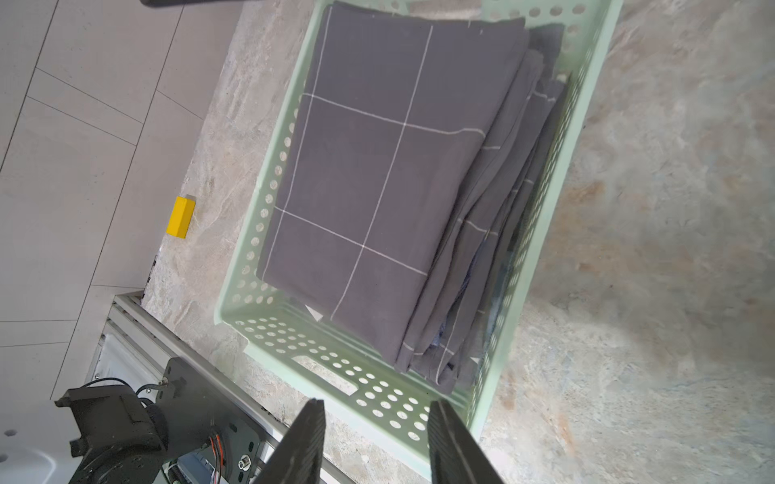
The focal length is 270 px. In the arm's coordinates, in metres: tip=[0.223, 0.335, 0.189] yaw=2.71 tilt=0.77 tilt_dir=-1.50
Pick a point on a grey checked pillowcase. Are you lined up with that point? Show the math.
Grey checked pillowcase: at (378, 167)
Where the gripper would land if it went straight down: (448, 354)
Offset right in the picture ≈ -0.045 m
Offset up in the picture ≈ 0.133 m
Picture right, in the arm's axes = (cos(yaw), sin(yaw)) = (cos(2.71), sin(2.71)) = (-0.908, 0.418)
Picture up, in the arm's axes = (-sin(yaw), cos(yaw)) = (-0.418, -0.908)
Move = offset right * picture right + offset up * picture up = -0.045 * (-0.908, 0.418) + 0.133 * (-0.418, -0.908) = (-0.015, -0.140) m
New position = tip + move = (0.223, 0.335) + (-0.015, -0.140) = (0.208, 0.195) m
Length of the move = sqrt((-0.015)^2 + (-0.140)^2) = 0.141 m
Lined up (within 0.02 m)? 0.141 >= 0.02, so no
